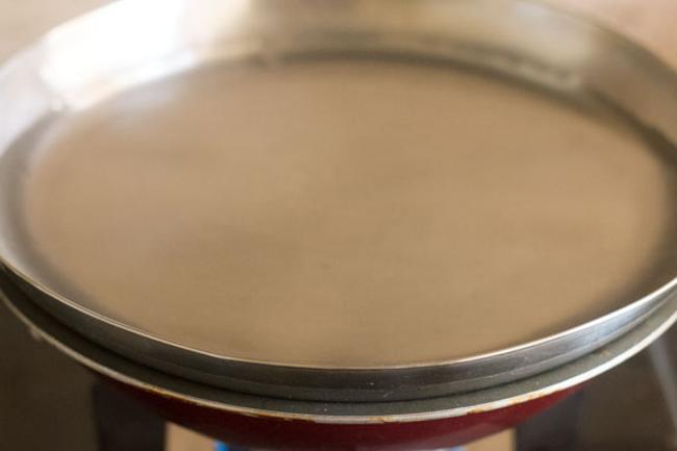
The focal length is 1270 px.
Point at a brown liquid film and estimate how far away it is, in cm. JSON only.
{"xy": [343, 211], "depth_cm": 46.3}
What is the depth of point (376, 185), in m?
0.478
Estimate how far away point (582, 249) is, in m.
0.444
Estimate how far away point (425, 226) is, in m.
0.455
